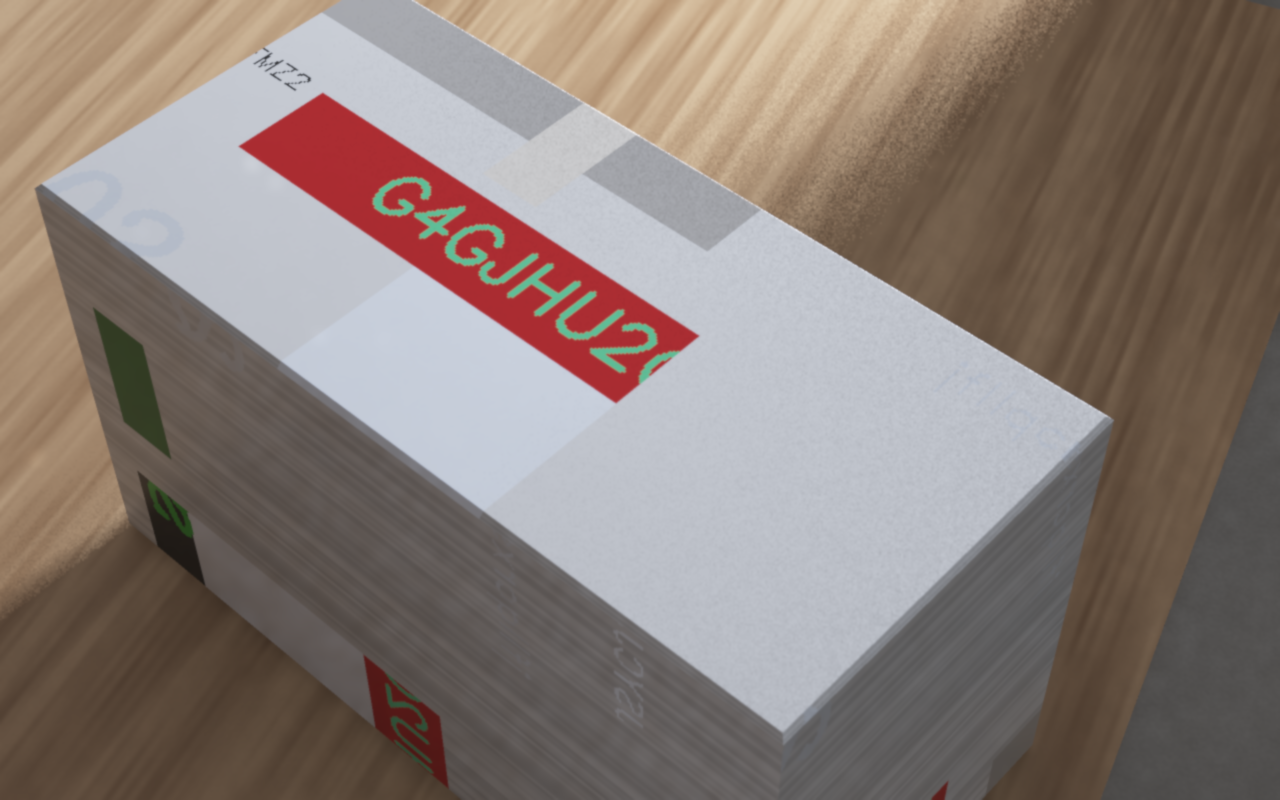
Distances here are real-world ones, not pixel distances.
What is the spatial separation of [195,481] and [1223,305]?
183mm

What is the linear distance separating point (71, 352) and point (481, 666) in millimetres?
130

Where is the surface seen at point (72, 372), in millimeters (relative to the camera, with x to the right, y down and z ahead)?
(-98, -5, 364)

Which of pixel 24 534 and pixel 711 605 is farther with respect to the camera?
pixel 24 534

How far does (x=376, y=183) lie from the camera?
0.287 m

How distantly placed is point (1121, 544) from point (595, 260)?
0.367ft

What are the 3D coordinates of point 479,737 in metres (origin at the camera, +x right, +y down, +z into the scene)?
(-0.022, 0.046, 0.288)

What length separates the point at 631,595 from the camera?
9.45 inches

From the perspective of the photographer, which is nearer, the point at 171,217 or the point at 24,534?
the point at 171,217

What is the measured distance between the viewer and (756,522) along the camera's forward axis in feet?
0.811

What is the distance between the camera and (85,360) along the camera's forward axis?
12.28 inches

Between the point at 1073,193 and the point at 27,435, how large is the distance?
0.634 ft

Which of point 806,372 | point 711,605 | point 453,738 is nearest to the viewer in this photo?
point 711,605

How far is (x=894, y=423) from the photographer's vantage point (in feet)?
0.845

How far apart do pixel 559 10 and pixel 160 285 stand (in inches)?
6.90

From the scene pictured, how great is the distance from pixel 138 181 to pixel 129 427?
45 millimetres

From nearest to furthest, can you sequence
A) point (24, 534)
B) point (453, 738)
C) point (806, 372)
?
point (806, 372), point (453, 738), point (24, 534)

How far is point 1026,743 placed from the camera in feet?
1.016

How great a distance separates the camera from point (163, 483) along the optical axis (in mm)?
319

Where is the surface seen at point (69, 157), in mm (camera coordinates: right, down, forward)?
(-108, -46, 401)

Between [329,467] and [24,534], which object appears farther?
[24,534]

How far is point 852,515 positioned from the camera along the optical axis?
0.248 metres

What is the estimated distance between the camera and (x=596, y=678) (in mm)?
251
